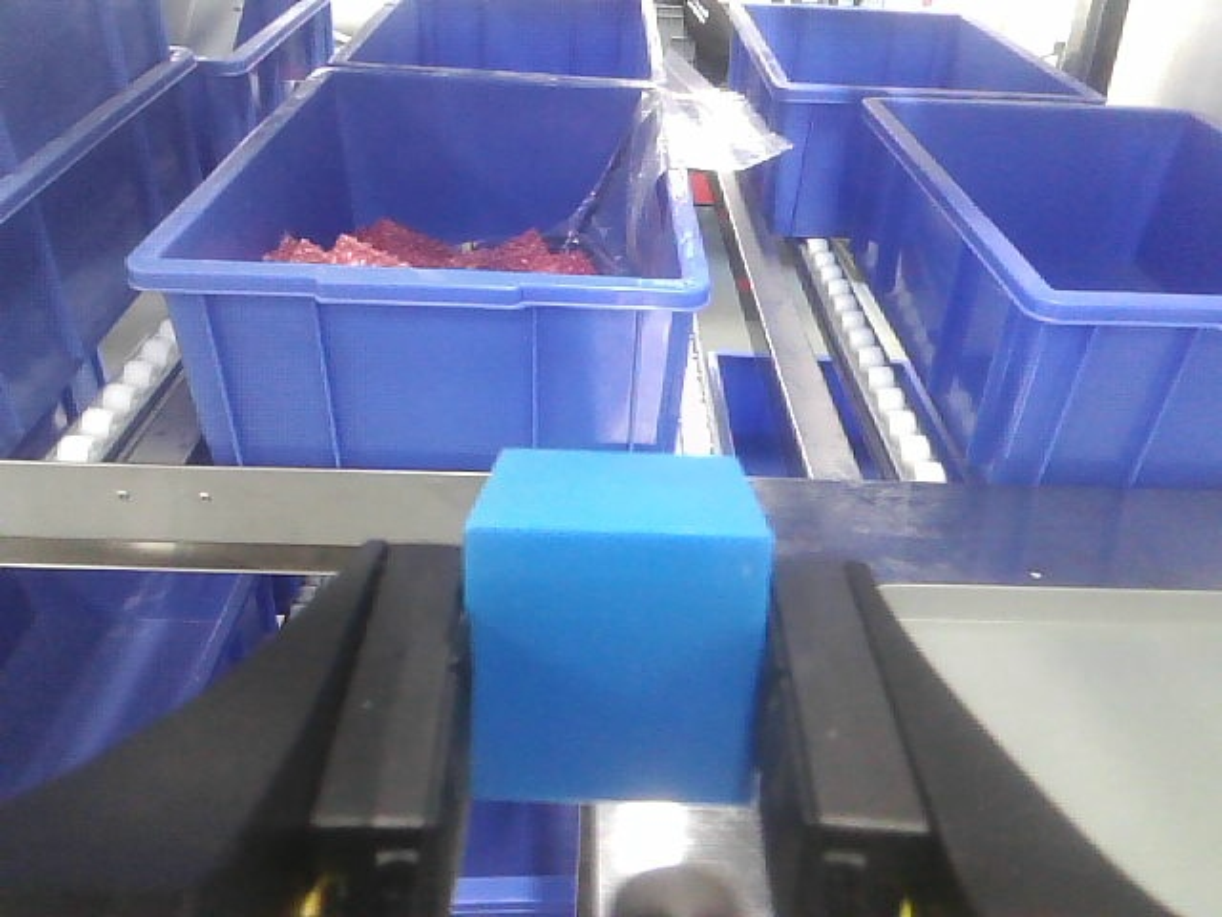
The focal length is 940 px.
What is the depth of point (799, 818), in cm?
8.0
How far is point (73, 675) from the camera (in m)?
1.018
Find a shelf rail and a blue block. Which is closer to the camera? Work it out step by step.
Shelf rail: at (191, 499), depth ≈ 65.4 cm
Blue block: at (615, 612), depth ≈ 10.5 cm
Compare the depths: 10.5 < 65.4
Closer to the camera: blue block
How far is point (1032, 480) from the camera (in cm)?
65.5
